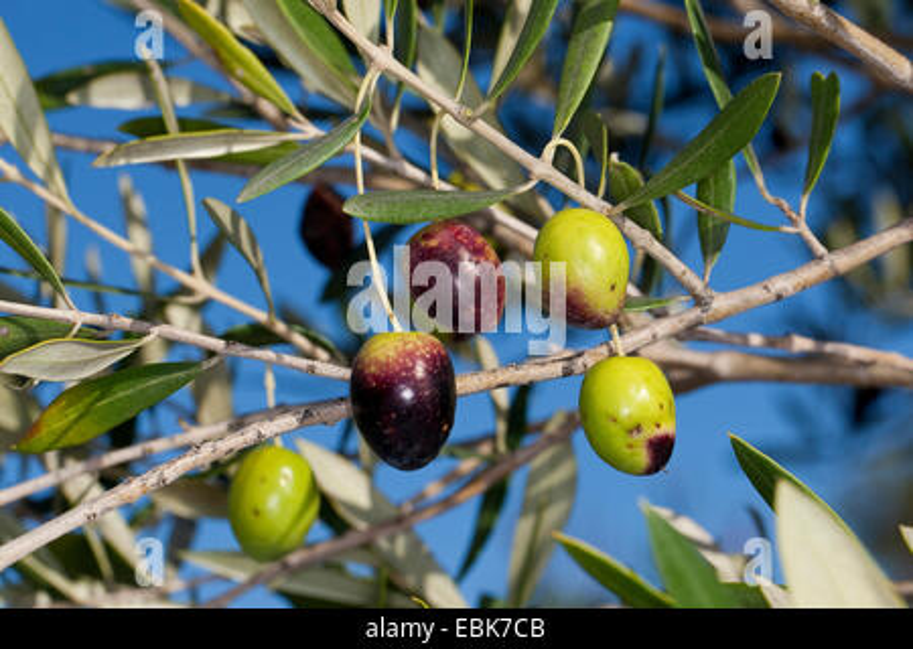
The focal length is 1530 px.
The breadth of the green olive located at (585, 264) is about fourteen millimetres.
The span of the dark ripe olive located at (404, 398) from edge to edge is sixteen millimetres.
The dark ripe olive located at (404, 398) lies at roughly two hundred thirty-eight millimetres from the camera.
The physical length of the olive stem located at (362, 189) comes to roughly forty-three millimetres.
